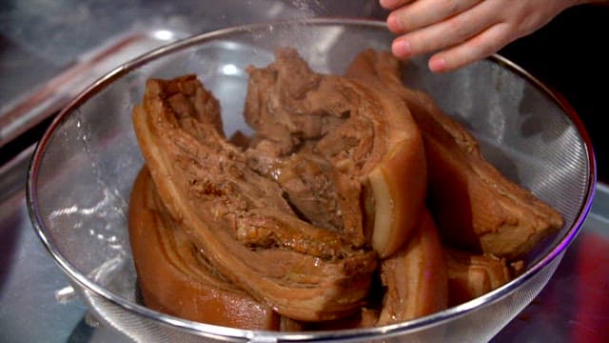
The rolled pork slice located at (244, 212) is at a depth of 30 in.
